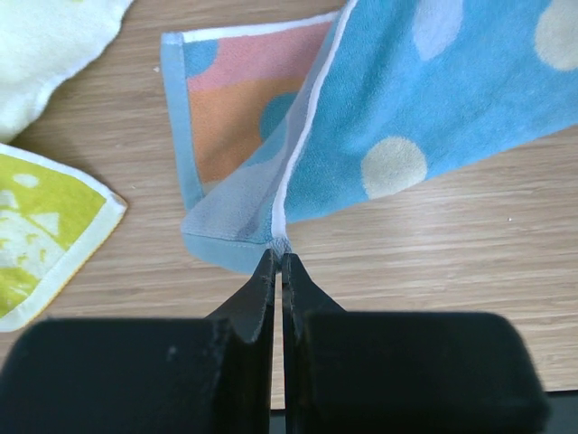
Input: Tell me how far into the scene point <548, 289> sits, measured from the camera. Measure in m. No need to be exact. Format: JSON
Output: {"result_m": 0.26}
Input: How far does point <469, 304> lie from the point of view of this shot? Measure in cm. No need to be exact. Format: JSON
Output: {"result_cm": 26}
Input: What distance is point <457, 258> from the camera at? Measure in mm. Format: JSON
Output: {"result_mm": 256}
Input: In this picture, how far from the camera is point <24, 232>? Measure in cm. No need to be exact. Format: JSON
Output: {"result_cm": 25}
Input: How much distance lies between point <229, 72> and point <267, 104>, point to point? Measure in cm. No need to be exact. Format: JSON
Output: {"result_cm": 3}
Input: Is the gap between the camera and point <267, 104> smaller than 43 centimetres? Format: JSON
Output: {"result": true}
